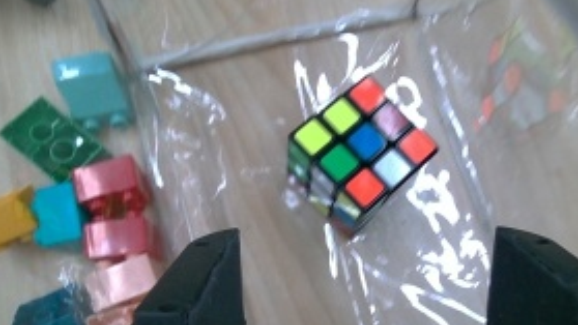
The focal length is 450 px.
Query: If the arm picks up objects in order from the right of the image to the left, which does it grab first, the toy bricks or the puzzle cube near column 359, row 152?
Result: The puzzle cube.
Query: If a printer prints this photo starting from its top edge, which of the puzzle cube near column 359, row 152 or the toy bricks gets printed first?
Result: The puzzle cube.
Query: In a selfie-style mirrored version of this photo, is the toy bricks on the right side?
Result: Yes.
